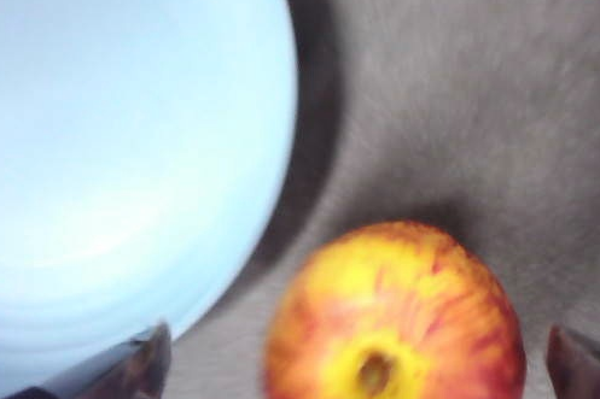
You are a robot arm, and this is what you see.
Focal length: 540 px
> In the gripper's frame, what is the left/right and up/down move toward the blue plate at pixel (100, 151)? Answer in m. Return JSON. Positive means right and down.
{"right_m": -0.091, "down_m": -0.030}
> What vertical jog, in the end effector's frame, puts the fingertips in line with the apple at pixel (395, 362)? Answer in m. Return JSON. Positive means down.
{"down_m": 0.003}
> how far is the apple at pixel (395, 362) off the gripper centerline, left or right? Answer in m. Return JSON. Count right as positive.
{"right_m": 0.008}
> How far ahead of the fingertips is the blue plate at pixel (100, 151), measured along the gripper's pointing direction? Answer in m. Return JSON.
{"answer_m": 0.073}
